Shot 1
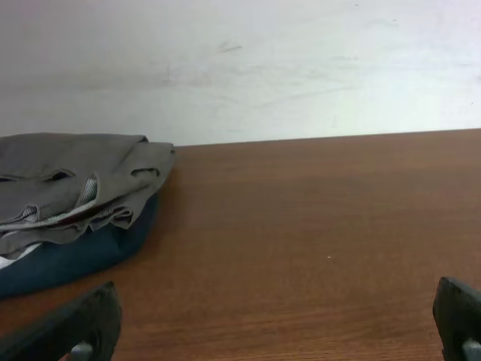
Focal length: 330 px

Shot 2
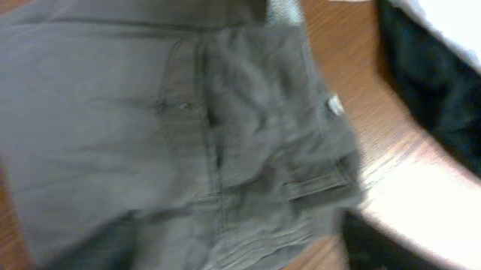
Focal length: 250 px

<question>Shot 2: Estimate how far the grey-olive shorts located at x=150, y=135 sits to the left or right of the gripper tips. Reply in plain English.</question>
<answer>Roughly 8.4 cm to the left.</answer>
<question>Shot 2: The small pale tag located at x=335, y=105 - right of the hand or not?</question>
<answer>Yes</answer>
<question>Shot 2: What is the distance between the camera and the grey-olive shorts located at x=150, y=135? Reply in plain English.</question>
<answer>Estimated at 22.6 cm.</answer>
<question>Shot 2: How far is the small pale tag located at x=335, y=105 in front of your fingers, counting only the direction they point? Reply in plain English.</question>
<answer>17.6 cm or so.</answer>
